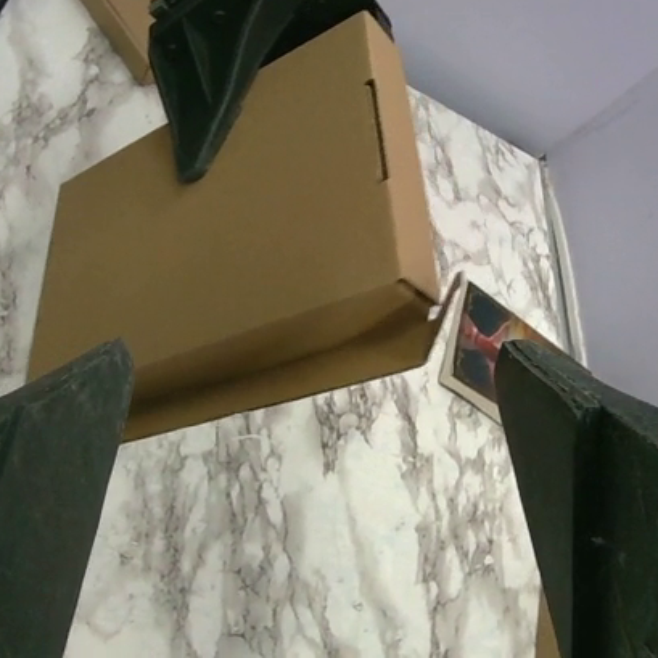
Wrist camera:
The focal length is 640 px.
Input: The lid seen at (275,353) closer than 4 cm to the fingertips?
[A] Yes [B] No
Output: B
